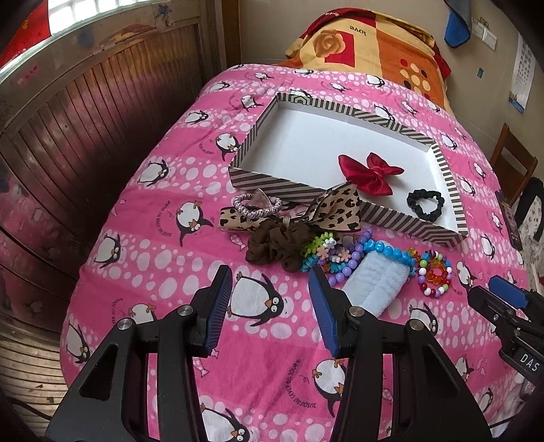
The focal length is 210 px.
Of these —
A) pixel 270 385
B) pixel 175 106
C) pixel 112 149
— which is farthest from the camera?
pixel 175 106

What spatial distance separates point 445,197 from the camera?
0.254 meters

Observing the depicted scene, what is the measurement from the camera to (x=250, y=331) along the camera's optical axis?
17.6cm

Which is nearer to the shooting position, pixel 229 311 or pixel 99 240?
pixel 229 311

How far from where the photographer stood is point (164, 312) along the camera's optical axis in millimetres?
178

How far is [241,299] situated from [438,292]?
0.233 meters

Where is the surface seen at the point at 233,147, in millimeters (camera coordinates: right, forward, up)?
(-55, 304, 116)

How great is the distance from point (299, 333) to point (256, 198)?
0.151 metres

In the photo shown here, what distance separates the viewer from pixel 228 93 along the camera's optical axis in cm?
38.4

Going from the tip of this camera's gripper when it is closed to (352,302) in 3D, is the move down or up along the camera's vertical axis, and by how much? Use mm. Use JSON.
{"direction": "down", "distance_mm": 34}

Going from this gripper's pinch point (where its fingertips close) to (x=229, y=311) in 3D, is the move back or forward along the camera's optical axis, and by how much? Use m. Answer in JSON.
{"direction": "forward", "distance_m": 0.054}

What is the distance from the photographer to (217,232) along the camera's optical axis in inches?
9.07

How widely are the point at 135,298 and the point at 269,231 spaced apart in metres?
0.162

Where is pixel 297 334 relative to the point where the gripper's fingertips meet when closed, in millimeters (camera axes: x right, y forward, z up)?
(26, 45, -69)

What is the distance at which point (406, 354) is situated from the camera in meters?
0.054

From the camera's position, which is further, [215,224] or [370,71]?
[370,71]

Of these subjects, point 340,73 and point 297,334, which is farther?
point 340,73

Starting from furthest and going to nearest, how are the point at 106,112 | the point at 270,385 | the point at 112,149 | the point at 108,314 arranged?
1. the point at 112,149
2. the point at 106,112
3. the point at 108,314
4. the point at 270,385

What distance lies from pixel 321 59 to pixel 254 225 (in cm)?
56.5

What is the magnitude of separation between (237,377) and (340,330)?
0.456ft

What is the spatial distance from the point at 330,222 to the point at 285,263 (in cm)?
5.9

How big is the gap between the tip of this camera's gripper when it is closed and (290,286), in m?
0.077

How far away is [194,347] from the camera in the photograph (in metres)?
0.063

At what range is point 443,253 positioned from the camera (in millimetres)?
216

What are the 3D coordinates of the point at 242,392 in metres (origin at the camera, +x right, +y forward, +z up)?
(-0.024, 0.143, -0.153)

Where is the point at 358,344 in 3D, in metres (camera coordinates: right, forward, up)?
(0.031, 0.059, -0.042)

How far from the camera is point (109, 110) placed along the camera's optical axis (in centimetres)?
28.3
